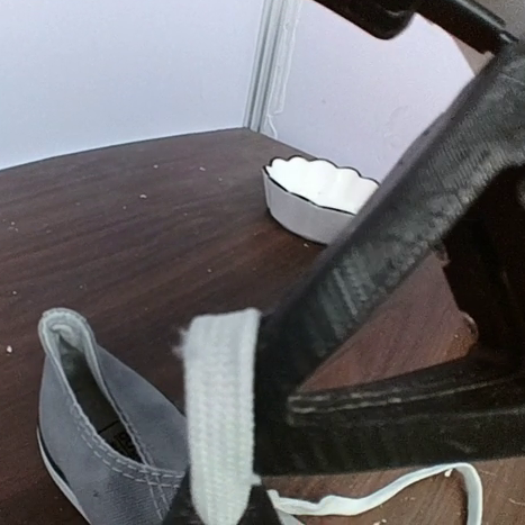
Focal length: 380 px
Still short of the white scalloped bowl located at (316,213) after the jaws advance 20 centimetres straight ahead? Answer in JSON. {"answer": true}
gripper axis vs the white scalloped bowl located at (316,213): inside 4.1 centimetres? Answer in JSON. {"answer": false}
